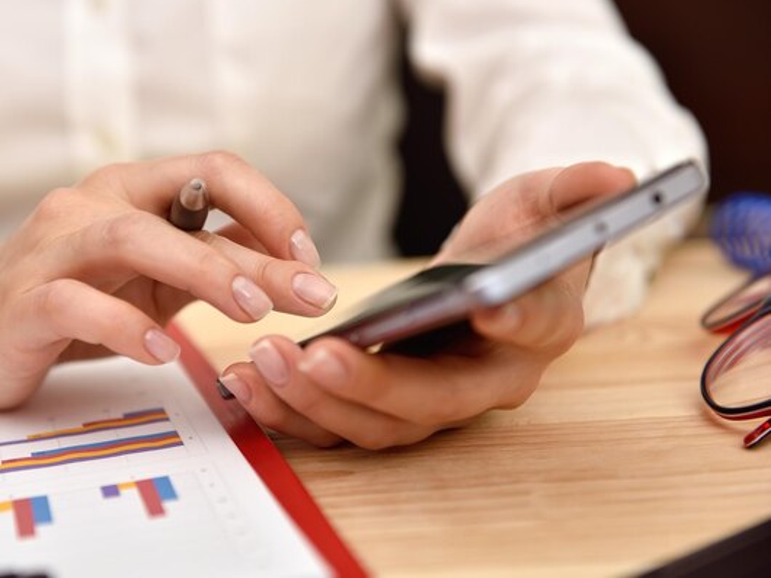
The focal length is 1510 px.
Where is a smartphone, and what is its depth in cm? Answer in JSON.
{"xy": [511, 267], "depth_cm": 46.3}
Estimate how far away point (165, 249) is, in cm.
56.2
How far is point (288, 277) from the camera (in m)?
0.56
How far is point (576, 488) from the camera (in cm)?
53.9
